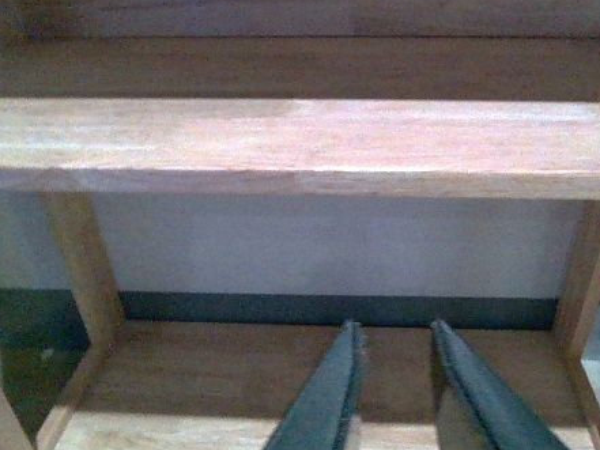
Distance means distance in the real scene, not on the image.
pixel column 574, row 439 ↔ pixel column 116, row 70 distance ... 63 cm
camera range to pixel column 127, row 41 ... 56 cm
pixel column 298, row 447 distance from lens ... 7 cm
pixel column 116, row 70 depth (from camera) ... 49 cm
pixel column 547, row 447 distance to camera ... 7 cm
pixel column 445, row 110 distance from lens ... 37 cm
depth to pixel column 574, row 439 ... 60 cm
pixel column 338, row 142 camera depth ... 34 cm
